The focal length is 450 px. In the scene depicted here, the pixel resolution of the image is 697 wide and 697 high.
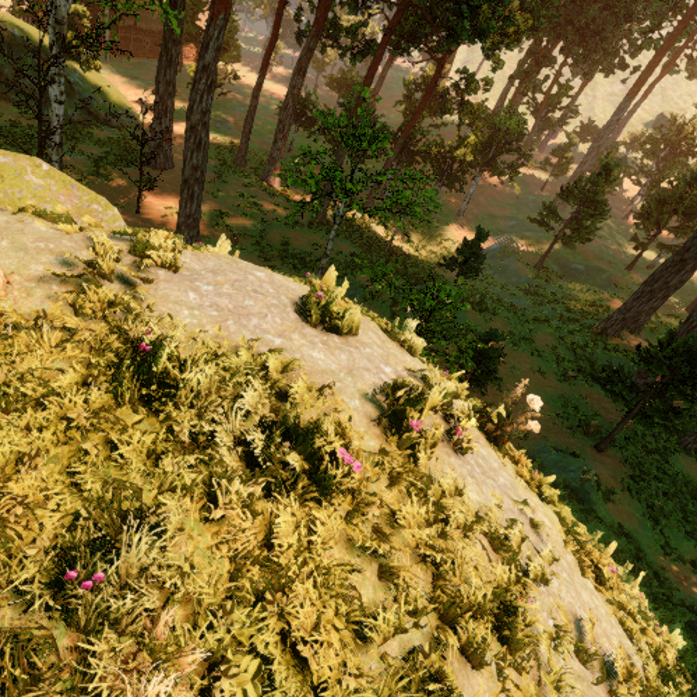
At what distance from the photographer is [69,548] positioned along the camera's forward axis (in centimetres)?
218

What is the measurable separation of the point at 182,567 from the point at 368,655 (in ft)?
3.76

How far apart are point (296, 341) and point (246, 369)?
2.60 feet

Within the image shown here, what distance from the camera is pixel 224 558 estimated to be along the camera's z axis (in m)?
2.52

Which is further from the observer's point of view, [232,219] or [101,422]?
[232,219]

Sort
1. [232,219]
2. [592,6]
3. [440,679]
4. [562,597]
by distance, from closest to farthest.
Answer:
[440,679]
[562,597]
[232,219]
[592,6]

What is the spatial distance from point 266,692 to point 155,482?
1.21m

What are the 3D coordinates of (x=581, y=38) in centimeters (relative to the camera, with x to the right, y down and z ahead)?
(2372, -3189, 4590)

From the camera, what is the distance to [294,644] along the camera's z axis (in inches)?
95.9

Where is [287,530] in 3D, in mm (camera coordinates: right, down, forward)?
(-383, 1090, 2751)

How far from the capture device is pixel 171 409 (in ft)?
9.82

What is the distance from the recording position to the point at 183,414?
10.0 feet

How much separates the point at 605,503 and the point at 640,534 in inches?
47.1

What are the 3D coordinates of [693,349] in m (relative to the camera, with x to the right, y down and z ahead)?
(10.29, -0.02, 14.25)

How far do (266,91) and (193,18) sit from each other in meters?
12.7

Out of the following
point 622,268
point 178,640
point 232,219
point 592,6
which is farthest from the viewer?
point 592,6

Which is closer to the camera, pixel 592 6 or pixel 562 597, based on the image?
pixel 562 597

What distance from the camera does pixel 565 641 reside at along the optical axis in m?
3.61

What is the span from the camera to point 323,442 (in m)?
3.09

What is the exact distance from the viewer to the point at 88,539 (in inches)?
88.7

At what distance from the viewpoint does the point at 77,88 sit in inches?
1073

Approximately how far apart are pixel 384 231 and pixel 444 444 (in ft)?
104
